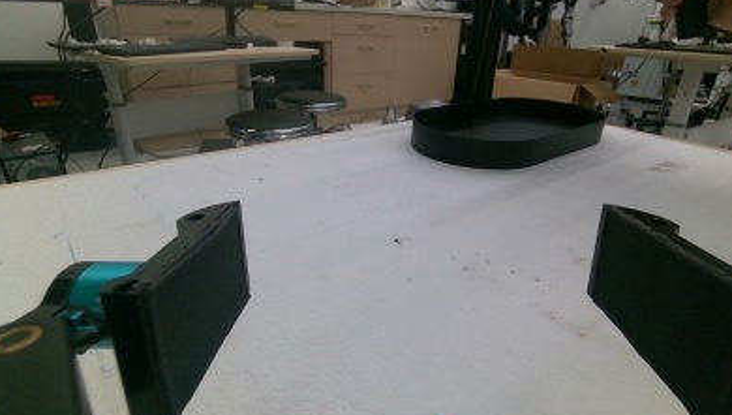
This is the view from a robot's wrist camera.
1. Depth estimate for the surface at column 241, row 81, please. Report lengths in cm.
197.4
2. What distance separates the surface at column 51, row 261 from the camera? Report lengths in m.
0.242
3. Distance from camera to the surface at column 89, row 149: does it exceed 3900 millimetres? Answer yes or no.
no
